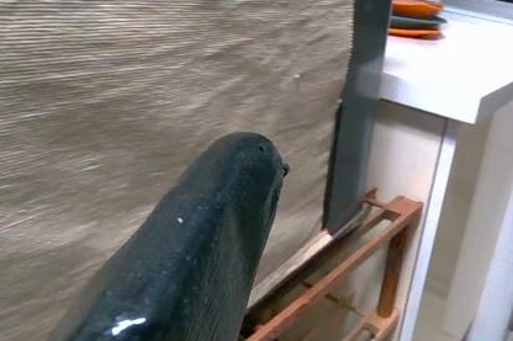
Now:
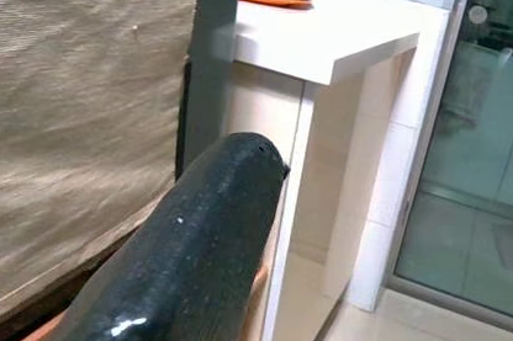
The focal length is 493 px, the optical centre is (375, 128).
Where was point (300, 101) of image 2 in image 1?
[441, 139]
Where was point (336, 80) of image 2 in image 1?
[481, 118]
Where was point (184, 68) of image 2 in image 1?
[336, 112]
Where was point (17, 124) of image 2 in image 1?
hidden
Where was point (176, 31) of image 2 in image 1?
[333, 76]
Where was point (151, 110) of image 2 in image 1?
[305, 156]
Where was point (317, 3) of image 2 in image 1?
[447, 32]
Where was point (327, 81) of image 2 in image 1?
[472, 120]
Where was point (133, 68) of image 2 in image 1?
[293, 116]
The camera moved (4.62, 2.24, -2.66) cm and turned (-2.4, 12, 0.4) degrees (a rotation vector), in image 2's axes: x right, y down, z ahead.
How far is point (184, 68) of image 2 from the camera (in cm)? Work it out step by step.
Same point in image 1: (336, 112)
Lens distortion: small
With the camera's turn undone = (336, 112) rotated by (2.4, -12, -0.4) degrees = (228, 91)
Parallax in x = 228 − 184 = 44 px
Pixels from centre = 228 − 375 = -147 px
Depth = (focal length × move right − pixels from centre × move ahead) ÷ parallax = (493 × 4.62 − (-147) × (-2.66)) ÷ 44 = (2277.66 − 391.02) ÷ 44 = 1886.64 ÷ 44 = 42.9 cm
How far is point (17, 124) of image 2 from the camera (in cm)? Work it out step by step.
Same point in image 1: hidden, so can't triangulate
Depth by eye ≈ 28.6 cm
